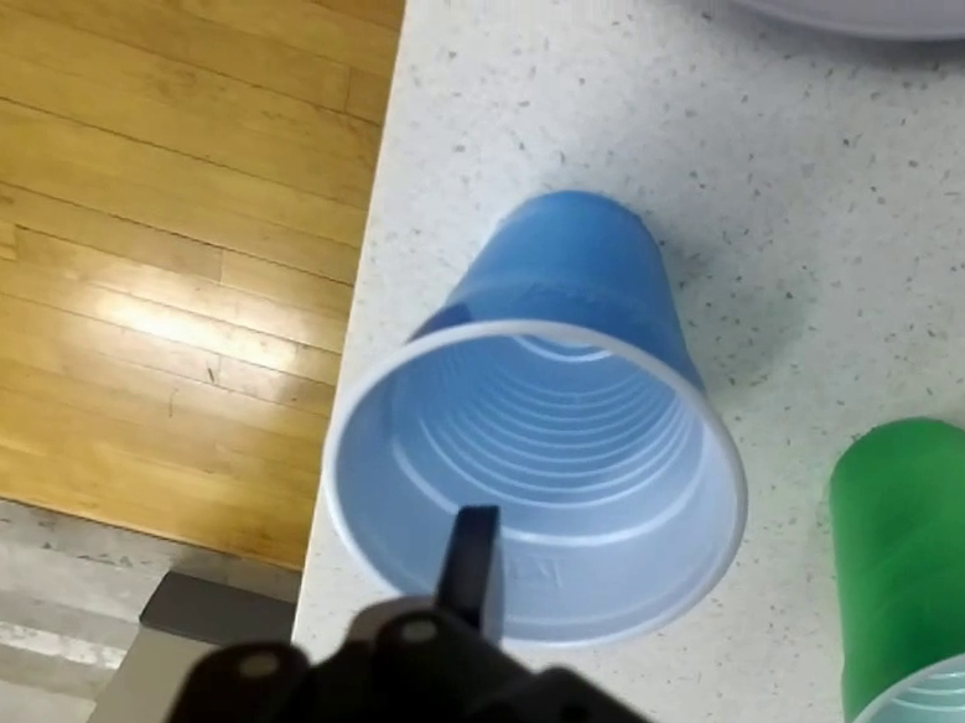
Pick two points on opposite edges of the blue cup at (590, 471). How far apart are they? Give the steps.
Actual size ≈ 8.7 cm
Endpoints: (425, 323), (714, 583)
Size in pixels = √((714 - 425)² + (583 - 323)²) = 389 px
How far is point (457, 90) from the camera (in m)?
0.263
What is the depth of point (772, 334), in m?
0.303
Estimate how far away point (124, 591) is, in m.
1.632
